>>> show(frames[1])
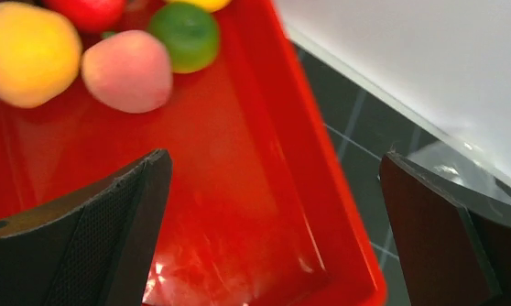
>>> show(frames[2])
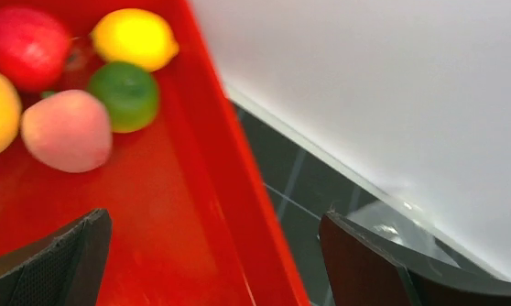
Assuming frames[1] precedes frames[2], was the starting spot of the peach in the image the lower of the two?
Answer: No
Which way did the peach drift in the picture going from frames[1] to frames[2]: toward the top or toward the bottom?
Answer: Toward the bottom
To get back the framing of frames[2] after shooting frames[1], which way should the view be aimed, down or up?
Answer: Up
